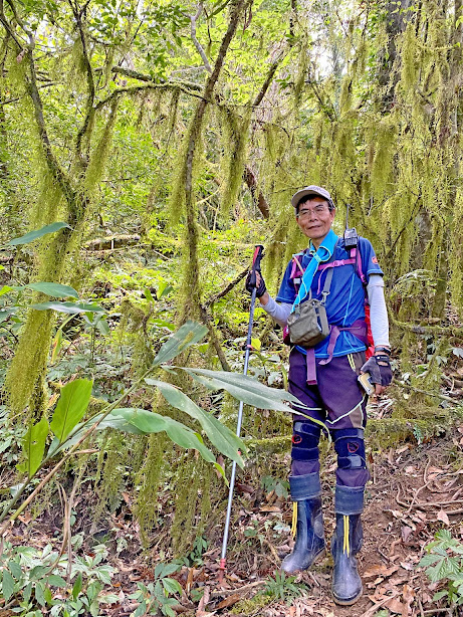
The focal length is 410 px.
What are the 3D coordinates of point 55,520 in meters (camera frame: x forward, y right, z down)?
(3.19, -1.36, 1.63)

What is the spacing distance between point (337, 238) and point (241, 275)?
90cm

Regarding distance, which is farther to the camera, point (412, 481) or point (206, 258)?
point (206, 258)

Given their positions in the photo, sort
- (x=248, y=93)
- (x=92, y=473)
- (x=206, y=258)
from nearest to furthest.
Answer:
(x=92, y=473)
(x=206, y=258)
(x=248, y=93)

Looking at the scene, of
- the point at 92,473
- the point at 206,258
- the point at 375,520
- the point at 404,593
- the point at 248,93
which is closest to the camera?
the point at 404,593

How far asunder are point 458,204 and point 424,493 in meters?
2.46

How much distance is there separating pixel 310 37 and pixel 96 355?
3.56m

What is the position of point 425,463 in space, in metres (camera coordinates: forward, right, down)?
(3.21, 1.49, 1.20)

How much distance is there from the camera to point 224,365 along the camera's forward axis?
9.52ft

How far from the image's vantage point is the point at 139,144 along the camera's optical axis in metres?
4.79

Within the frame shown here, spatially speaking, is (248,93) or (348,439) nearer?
(348,439)

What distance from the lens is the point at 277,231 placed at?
3840mm

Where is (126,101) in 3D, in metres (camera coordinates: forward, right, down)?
(3.95, -1.01, -1.98)

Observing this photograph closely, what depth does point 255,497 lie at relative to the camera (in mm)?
3116

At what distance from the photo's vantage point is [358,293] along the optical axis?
2587 mm

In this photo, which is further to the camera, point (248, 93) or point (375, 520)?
point (248, 93)

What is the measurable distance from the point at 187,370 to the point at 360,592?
202 cm

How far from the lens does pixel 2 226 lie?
14.6ft

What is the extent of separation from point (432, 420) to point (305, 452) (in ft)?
5.12

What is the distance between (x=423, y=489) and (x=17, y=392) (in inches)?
109

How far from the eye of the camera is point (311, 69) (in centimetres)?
391

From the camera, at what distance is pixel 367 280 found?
257 centimetres

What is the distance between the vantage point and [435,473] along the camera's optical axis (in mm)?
3062
